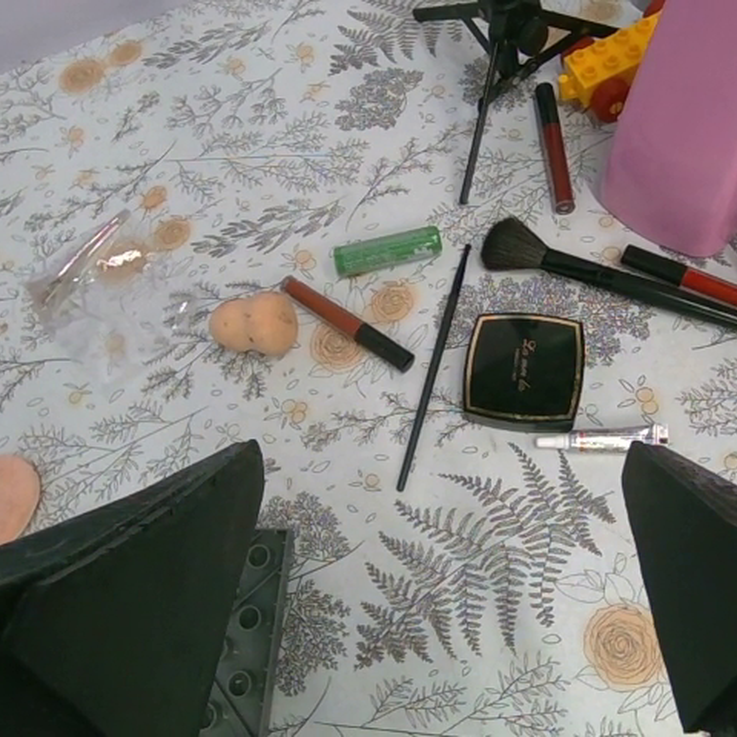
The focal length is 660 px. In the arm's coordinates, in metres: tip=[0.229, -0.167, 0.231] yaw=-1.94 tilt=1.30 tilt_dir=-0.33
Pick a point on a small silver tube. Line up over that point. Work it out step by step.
Small silver tube: pixel (587, 441)
Going straight down, the gripper lands at: (494, 580)
Offset right in the picture ≈ 0.054 m
Offset up in the picture ≈ 0.072 m
Picture right, in the arm's axes = (cos(yaw), sin(yaw)) = (cos(-1.94), sin(-1.94)) = (-0.361, -0.933)
Picture up, in the arm's axes = (-sin(yaw), cos(yaw)) = (0.933, -0.361)
Move = offset right × picture right + offset up × picture up = 0.054 × (-0.361, -0.933) + 0.072 × (0.933, -0.361) = (0.048, -0.076) m
New position = tip + move = (0.229, -0.167) + (0.048, -0.076) = (0.277, -0.243) m
Length of the move = √(0.048² + (-0.076)²) = 0.090 m
Lined up already (within 0.02 m)? 0.090 ≥ 0.02, so no
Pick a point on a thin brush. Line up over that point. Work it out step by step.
Thin brush: pixel (515, 249)
Going straight down, the gripper lands at: (494, 580)
Offset right in the picture ≈ 0.018 m
Offset up in the picture ≈ 0.194 m
Picture right, in the arm's axes = (cos(yaw), sin(yaw)) = (cos(-1.94), sin(-1.94)) = (-0.361, -0.933)
Picture up, in the arm's axes = (-sin(yaw), cos(yaw)) = (0.933, -0.361)
Move = offset right × picture right + offset up × picture up = 0.018 × (-0.361, -0.933) + 0.194 × (0.933, -0.361) = (0.175, -0.087) m
New position = tip + move = (0.229, -0.167) + (0.175, -0.087) = (0.404, -0.254) m
Length of the move = √(0.175² + (-0.087)²) = 0.195 m
Lined up already (within 0.02 m)? 0.195 ≥ 0.02, so no
